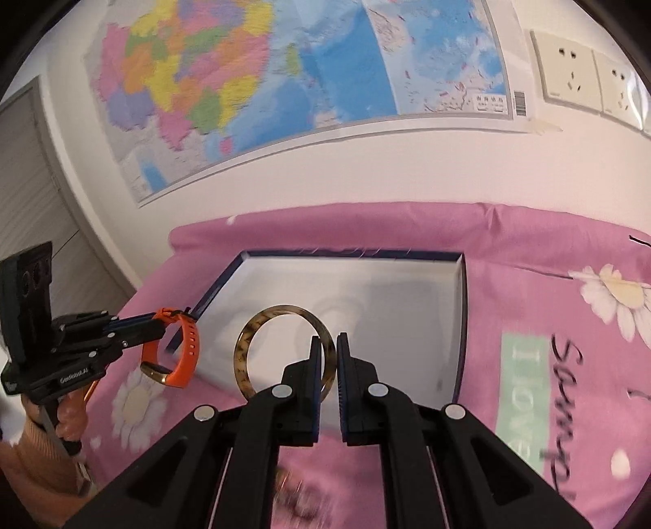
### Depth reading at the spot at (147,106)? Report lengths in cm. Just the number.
32.3

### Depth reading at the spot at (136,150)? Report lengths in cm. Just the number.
43.5

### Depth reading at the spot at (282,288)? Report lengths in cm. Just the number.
30.8

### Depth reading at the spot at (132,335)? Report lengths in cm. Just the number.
14.8

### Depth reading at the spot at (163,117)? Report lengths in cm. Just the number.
33.7

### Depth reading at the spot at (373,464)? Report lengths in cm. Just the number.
14.0

